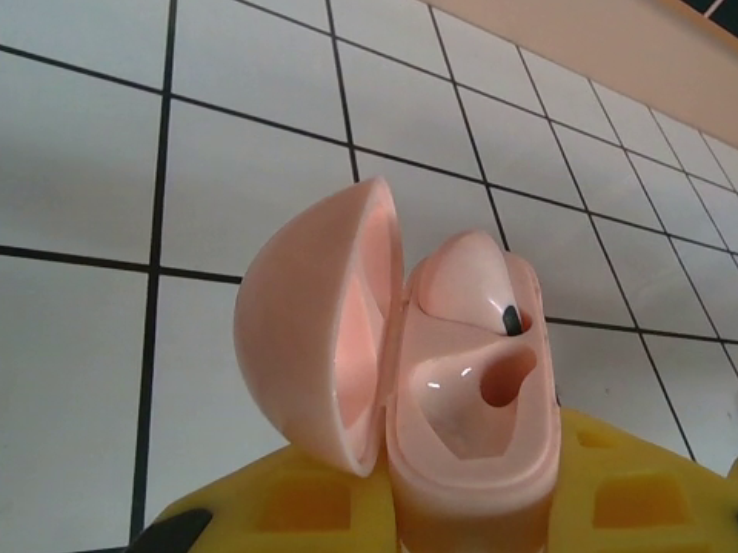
The length of the lid is what? Reply in plain English. -> Around 3.2 centimeters, longest side.
distance from camera to the pink charging case? Reply in plain English. -> Depth: 7.0 centimeters.
From the lid located at <319, 304>, how far is the pink charging case located at <349, 367>? Reply in plain English. -> 1.0 centimeters
What's the range from the camera to the lid? Reply in plain English. -> 6.4 centimeters or so.
